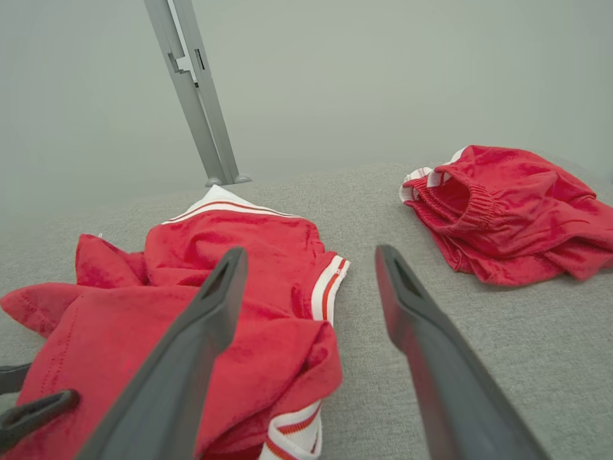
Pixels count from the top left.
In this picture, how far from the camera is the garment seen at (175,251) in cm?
Around 27.1 cm.

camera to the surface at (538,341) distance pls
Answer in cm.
Around 20.5 cm.

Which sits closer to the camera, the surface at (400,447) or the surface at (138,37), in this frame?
The surface at (400,447).

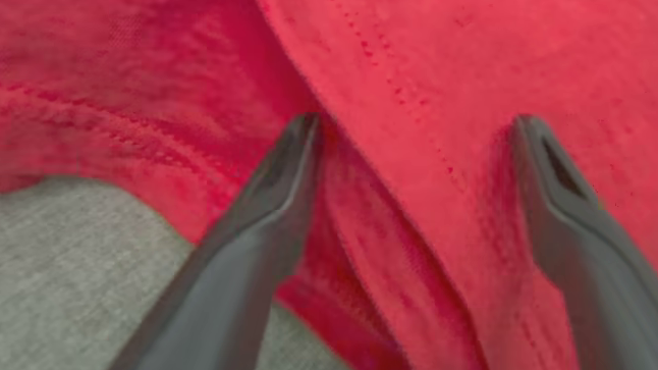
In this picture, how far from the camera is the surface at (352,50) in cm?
Around 9.3 cm.

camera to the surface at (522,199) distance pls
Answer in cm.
Around 9.1 cm.

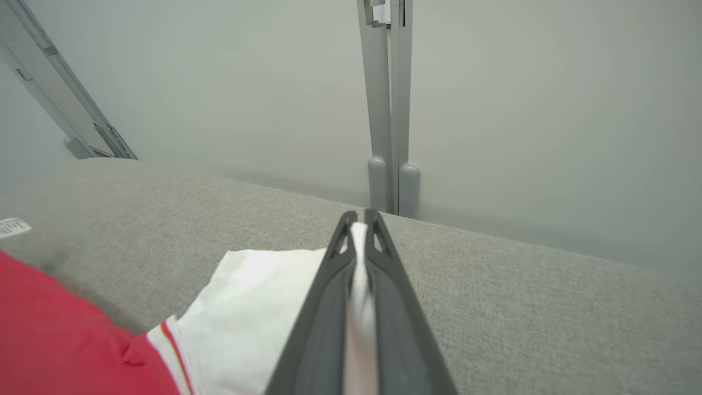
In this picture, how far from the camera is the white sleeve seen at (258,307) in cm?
Around 19.7 cm.

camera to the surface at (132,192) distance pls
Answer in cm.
Around 33.4 cm.

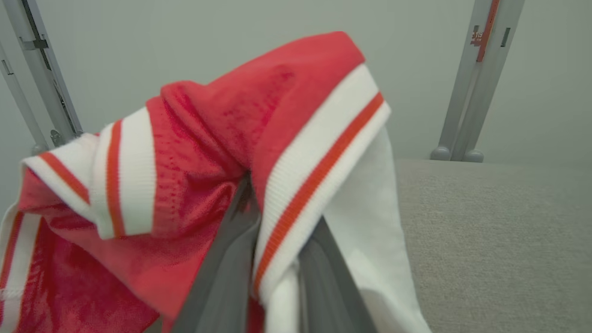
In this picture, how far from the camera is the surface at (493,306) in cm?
Around 22.5 cm.

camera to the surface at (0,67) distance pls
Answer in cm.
Around 58.4 cm.

